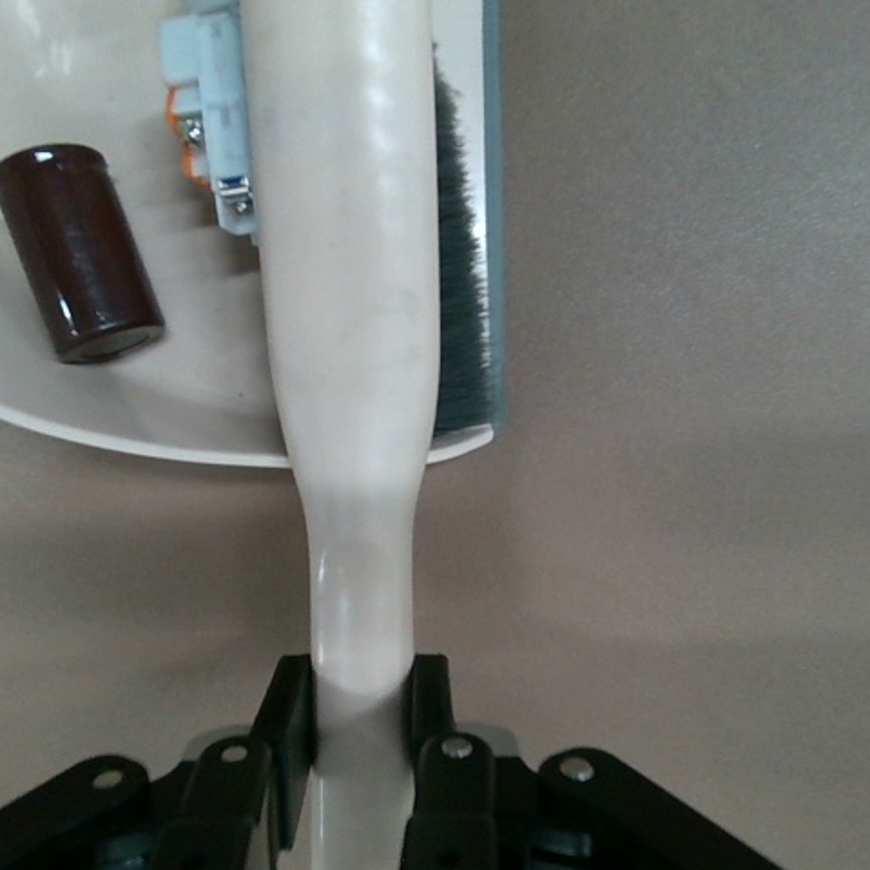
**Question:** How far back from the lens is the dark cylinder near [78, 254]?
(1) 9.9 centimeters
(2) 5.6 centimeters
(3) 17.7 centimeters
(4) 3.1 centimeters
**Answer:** (3)

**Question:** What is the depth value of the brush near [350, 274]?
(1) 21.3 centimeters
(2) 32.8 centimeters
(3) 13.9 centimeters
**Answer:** (3)

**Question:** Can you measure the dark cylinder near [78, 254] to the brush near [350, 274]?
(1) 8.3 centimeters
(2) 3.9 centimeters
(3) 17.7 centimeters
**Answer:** (1)

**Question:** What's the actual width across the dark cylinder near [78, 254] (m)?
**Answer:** 0.029 meters.

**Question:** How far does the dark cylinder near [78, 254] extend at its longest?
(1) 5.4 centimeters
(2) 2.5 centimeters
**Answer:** (1)

